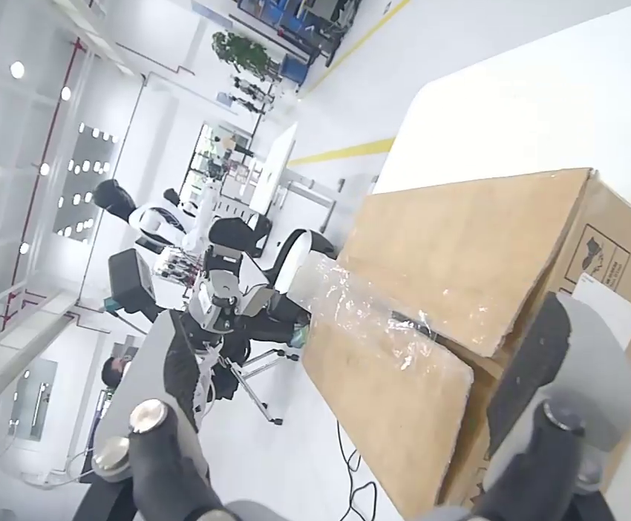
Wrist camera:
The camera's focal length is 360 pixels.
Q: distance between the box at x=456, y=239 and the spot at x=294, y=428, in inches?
Approx. 94.7 inches.
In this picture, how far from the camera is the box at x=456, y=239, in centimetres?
Approx. 26.0 centimetres.
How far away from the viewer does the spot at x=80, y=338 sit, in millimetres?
Approx. 6192 millimetres.
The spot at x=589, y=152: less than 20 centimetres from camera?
No.
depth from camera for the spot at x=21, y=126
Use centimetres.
Approx. 653.2 centimetres.
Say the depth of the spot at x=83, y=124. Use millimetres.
Approx. 7037 millimetres.
